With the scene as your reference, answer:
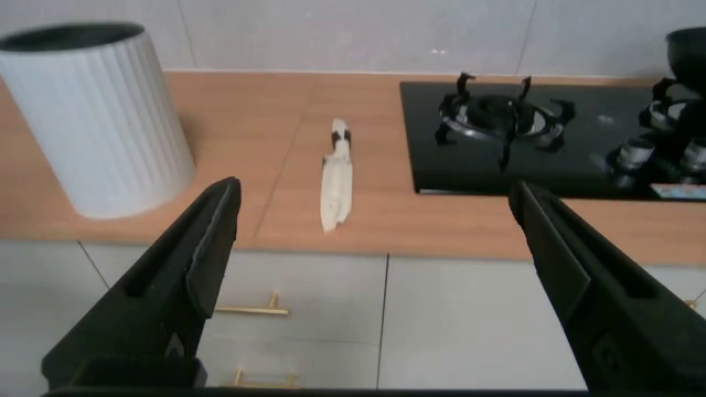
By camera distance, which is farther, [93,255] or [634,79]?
[634,79]

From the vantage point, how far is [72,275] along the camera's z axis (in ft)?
1.64

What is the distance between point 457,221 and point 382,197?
0.10 m

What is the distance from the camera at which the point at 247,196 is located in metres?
0.49

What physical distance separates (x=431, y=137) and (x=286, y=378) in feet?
1.79

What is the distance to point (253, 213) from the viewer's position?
467 millimetres

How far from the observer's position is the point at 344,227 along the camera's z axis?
0.45 m

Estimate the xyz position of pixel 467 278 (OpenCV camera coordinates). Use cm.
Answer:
(15.7, 11.0, 48.3)

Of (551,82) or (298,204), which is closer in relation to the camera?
(298,204)

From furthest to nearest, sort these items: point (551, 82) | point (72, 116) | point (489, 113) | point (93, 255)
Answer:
1. point (551, 82)
2. point (489, 113)
3. point (93, 255)
4. point (72, 116)

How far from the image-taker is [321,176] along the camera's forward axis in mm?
533

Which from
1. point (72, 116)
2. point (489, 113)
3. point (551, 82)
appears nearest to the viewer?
point (72, 116)

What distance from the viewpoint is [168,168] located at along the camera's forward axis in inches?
17.90

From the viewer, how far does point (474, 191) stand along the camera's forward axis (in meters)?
0.51

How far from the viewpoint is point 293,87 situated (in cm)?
81.8

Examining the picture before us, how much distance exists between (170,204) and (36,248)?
182 millimetres

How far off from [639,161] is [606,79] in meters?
0.46

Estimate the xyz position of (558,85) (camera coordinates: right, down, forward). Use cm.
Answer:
(48.5, -26.1, 83.0)

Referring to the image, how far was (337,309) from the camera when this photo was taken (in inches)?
21.42

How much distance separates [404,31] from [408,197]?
53.0 centimetres

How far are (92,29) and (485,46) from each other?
0.79 meters

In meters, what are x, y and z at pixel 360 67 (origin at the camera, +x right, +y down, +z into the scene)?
(0.024, -0.328, 0.907)

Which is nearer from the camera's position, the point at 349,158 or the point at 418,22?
the point at 349,158
